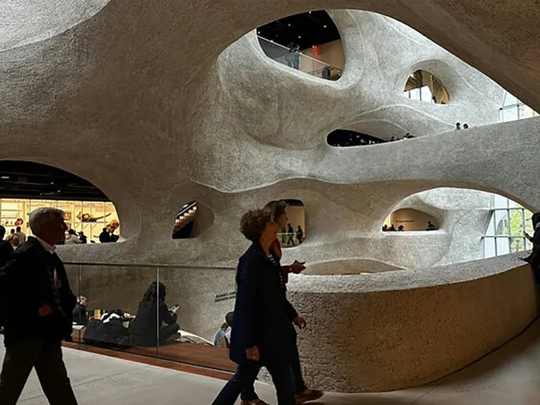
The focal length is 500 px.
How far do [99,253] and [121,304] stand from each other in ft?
22.5

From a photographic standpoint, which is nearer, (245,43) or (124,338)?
(124,338)

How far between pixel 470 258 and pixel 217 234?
534 inches

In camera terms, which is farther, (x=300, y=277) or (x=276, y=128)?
(x=276, y=128)

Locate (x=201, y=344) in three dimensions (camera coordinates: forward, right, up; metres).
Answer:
(5.62, -0.77, -1.60)

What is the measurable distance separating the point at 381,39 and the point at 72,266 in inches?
612

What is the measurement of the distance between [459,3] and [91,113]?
7907mm

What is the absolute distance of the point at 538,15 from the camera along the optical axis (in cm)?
381

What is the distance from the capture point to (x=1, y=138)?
9.32 m

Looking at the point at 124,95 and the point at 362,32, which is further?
the point at 362,32

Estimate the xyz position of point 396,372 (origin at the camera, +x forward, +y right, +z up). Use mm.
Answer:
(3865, 986, -1323)

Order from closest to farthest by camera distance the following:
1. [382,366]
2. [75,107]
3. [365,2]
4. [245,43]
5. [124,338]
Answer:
1. [382,366]
2. [124,338]
3. [365,2]
4. [75,107]
5. [245,43]

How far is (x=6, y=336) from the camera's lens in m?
2.84

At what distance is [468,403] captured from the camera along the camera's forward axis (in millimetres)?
3531

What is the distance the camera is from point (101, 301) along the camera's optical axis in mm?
6768

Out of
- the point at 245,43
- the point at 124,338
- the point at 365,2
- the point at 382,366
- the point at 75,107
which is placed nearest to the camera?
the point at 382,366

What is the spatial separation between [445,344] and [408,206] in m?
18.0

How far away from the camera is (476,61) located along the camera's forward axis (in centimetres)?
662

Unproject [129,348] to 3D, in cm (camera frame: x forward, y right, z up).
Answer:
(547, -154, -160)

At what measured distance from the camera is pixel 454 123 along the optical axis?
2165cm

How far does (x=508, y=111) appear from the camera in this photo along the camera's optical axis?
23.8 metres

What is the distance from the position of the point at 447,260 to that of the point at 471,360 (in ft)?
60.2

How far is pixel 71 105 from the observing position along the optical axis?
9689 mm
